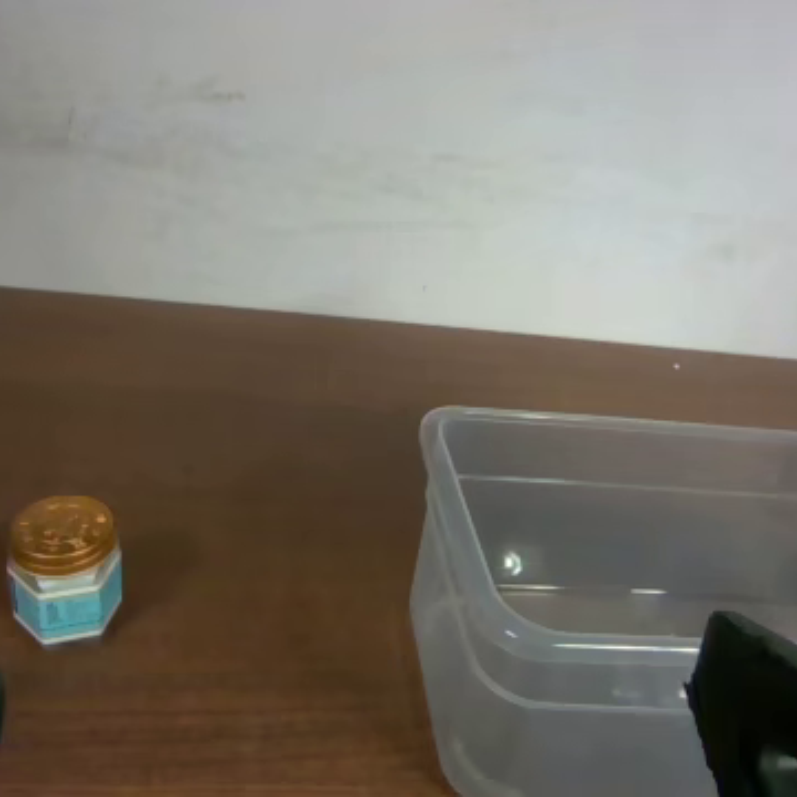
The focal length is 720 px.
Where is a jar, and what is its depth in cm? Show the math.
Position in the image: (65, 552)
Edge pixels: (64, 497), (64, 640)
Span in the image = 640 - 497 = 143 px
Physical span ≈ 5.8 cm
Distance = focal length × physical span / span in the image = 720 × 5.8 / 143 = 29.2 cm
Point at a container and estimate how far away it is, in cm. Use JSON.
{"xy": [614, 528], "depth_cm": 35.0}
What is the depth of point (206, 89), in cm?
53.9
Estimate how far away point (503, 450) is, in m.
0.322
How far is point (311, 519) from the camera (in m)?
0.390
